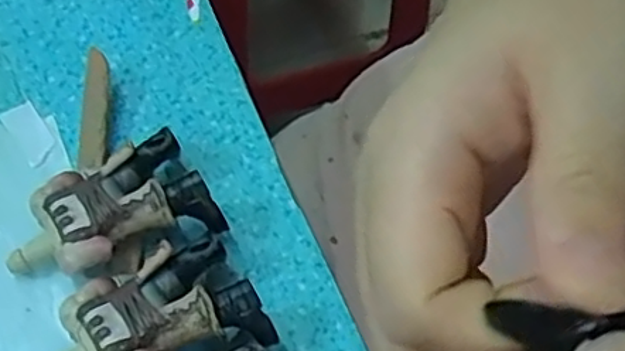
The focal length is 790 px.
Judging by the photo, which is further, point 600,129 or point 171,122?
point 171,122

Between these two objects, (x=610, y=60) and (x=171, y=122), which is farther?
(x=171, y=122)

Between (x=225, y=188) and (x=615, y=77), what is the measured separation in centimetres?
12.1

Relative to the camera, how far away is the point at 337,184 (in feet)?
1.371

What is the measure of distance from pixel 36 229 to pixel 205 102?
0.071 metres

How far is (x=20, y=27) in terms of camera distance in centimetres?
27.5

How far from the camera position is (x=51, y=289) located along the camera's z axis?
0.732ft

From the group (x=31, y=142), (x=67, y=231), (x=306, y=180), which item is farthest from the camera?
(x=306, y=180)

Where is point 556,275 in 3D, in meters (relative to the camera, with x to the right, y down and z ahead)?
(0.046, 0.019, 0.151)

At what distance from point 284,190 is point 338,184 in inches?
6.66

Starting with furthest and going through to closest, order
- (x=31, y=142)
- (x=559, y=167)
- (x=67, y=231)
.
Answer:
(x=31, y=142) > (x=67, y=231) > (x=559, y=167)

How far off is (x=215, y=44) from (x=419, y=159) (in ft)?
0.428

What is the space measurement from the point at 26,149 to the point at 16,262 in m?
0.044

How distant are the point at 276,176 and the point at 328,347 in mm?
59

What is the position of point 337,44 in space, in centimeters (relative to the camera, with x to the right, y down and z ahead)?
(4.0, -21.6, 132.2)

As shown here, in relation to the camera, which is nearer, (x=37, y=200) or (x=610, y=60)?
(x=610, y=60)

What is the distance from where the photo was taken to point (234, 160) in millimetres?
254

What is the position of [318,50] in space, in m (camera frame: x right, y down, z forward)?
(0.010, -0.204, 1.306)

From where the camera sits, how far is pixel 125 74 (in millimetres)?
269

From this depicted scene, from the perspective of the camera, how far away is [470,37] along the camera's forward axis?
0.180 meters

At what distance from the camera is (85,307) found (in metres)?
0.205

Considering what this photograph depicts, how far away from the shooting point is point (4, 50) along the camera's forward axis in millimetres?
270

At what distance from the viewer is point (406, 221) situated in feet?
0.546
